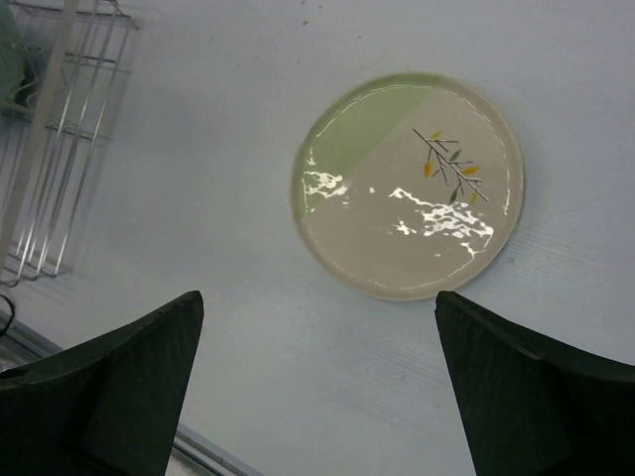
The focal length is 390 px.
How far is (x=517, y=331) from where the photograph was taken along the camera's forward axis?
100 millimetres

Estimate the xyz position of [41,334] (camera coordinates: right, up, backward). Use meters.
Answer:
(-0.400, -0.134, -0.549)

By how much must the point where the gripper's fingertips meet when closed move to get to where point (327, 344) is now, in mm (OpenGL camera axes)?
(8, -82, -248)

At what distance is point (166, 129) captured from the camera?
0.502 meters

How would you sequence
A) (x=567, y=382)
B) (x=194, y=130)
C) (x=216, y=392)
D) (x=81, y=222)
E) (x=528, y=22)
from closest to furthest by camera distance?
(x=567, y=382)
(x=528, y=22)
(x=216, y=392)
(x=194, y=130)
(x=81, y=222)

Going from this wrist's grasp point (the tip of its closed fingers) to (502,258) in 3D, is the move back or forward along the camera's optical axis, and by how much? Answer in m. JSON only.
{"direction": "forward", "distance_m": 0.198}

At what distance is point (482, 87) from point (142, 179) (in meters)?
0.417

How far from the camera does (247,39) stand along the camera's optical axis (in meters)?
0.470

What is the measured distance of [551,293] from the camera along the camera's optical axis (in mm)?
330

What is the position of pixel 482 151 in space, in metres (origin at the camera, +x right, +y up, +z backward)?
(0.147, 0.082, -0.357)

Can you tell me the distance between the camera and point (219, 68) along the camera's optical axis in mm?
480

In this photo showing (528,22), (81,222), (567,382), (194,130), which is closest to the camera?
(567,382)

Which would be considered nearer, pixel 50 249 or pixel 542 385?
pixel 542 385

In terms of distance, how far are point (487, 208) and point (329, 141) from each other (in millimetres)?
173

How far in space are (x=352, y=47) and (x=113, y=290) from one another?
420 millimetres

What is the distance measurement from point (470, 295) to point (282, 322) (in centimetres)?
19.2

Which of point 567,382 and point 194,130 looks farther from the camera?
point 194,130

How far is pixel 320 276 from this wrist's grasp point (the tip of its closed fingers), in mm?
258

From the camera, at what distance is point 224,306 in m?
0.444

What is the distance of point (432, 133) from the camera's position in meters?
0.376

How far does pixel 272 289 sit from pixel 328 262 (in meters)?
0.072

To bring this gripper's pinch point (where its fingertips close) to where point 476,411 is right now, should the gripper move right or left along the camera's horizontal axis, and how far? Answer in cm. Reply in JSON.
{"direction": "right", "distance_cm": 4.6}

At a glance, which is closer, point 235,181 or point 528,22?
point 528,22

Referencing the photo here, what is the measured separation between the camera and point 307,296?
16.13 inches

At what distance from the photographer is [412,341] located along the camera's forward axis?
0.367 m

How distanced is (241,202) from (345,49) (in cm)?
20.4

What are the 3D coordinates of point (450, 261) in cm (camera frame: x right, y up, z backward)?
(11.9, -1.9, -36.1)
